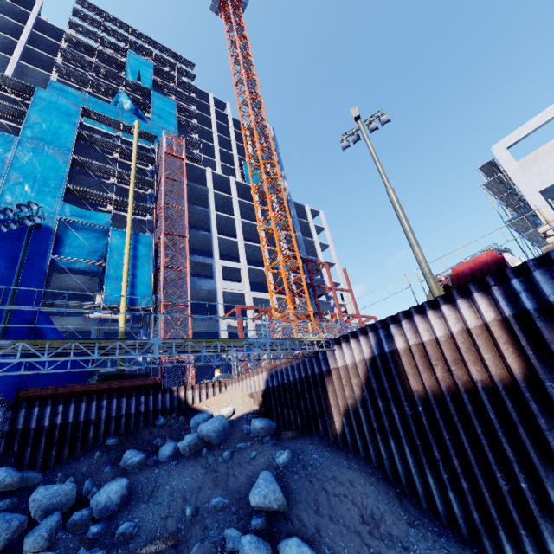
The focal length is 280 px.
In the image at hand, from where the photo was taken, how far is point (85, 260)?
960 inches

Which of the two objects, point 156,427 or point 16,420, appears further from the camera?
point 156,427

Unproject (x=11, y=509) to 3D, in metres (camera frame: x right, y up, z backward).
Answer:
(-10.39, -9.10, -10.84)

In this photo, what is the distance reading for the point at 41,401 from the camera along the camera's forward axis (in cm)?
1441

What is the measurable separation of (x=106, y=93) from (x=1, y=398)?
4623 centimetres

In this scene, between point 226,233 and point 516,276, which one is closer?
point 516,276

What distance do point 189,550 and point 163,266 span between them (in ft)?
74.0

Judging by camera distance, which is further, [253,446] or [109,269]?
[109,269]

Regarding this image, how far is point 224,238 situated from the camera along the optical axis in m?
37.8

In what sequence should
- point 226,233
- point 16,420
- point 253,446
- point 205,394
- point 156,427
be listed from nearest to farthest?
point 253,446 < point 16,420 < point 156,427 < point 205,394 < point 226,233

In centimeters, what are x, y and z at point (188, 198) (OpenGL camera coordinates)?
(-1313, 1160, -4100)

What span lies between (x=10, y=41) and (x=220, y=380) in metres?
53.0

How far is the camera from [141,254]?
27.6 metres

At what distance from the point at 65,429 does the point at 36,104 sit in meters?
32.1

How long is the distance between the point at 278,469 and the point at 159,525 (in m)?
4.49

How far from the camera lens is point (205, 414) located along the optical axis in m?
16.4

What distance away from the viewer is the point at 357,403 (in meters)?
11.4

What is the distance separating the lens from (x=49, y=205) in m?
24.7

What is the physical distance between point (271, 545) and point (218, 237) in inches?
1303

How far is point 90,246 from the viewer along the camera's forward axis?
25.6 m

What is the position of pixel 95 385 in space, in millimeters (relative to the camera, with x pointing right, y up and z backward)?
(-10547, -6318, -16109)

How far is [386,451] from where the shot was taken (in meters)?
10.1

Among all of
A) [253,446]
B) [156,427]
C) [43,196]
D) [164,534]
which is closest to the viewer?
[164,534]
